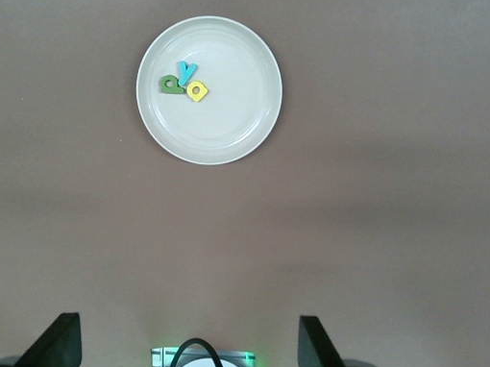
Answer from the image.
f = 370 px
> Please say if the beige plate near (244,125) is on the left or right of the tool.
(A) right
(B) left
A
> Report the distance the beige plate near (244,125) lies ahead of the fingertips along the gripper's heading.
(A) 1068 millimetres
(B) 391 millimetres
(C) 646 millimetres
B
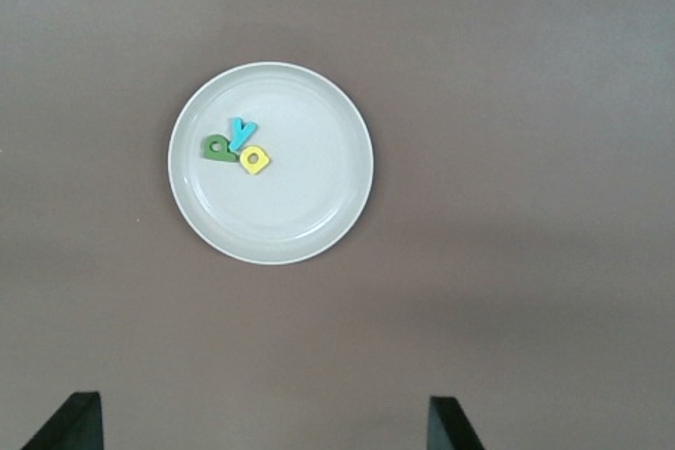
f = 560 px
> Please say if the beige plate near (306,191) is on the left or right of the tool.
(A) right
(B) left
A
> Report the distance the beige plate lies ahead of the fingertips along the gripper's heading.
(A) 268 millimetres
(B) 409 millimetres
B
